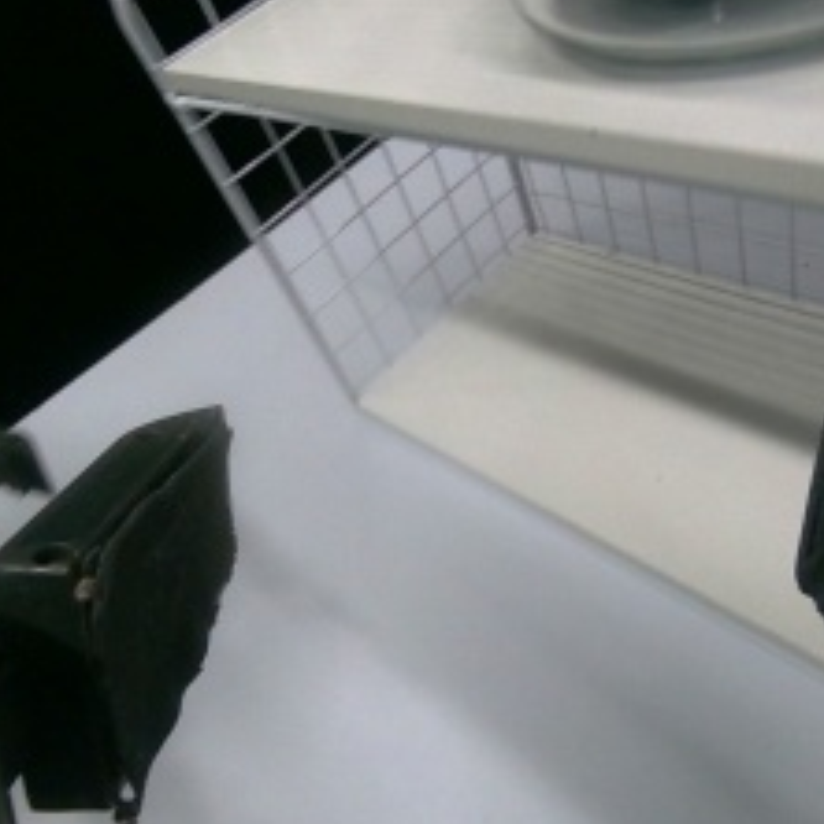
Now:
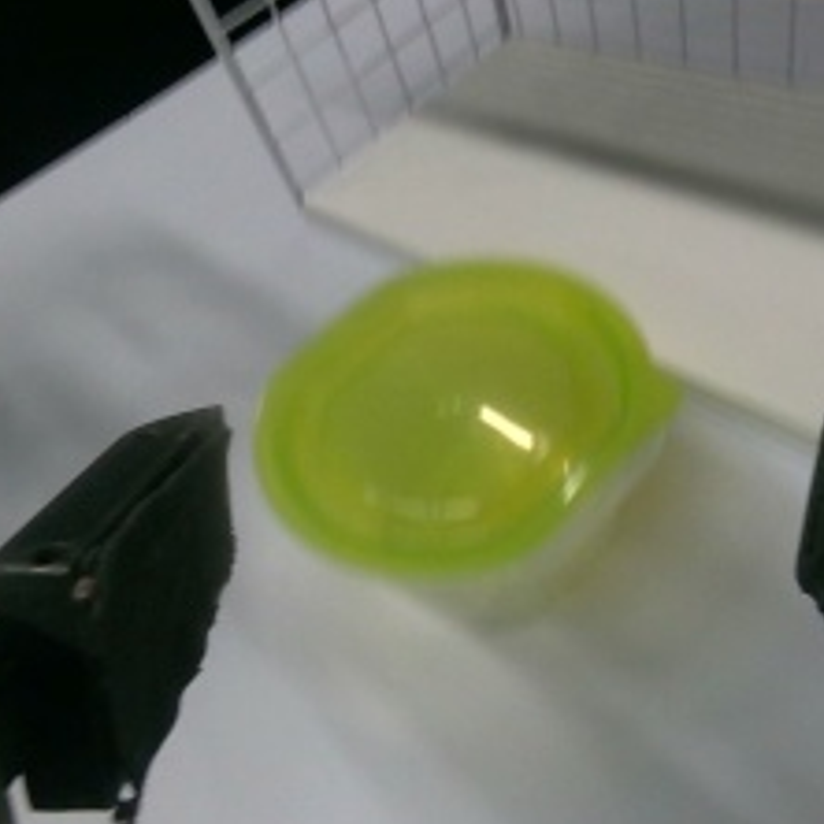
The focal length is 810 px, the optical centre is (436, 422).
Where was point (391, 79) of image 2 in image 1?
[429, 277]
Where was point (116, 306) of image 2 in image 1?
hidden
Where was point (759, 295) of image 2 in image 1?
[782, 522]
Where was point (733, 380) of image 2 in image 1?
[765, 610]
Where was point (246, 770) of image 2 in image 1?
out of view
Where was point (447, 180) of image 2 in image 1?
[490, 391]
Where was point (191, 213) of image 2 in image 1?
[252, 409]
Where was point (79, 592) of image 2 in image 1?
on the gripper
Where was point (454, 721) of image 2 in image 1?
out of view
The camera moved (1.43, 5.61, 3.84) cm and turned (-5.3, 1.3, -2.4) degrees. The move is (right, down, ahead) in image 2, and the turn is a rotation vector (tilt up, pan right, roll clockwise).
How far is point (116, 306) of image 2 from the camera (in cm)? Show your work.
Match in image 1: hidden, so can't triangulate
Depth by eye ≈ 39.5 cm
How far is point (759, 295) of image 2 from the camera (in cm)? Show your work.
Match in image 1: (782, 522)
Lens distortion: small
Corrected for the turn = (782, 522) rotated by (5.3, -1.3, 2.4) degrees = (755, 460)
Shift in y = 460 - 295 = 165 px
Pixels from centre = 460 - 422 = 38 px
Depth = (focal length * move down - pixels from centre * move ahead) / shift = (810 * 5.61 - 38 * 3.84) / 165 = (4544.1 - 145.92) / 165 = 4398.18 / 165 = 26.7 cm
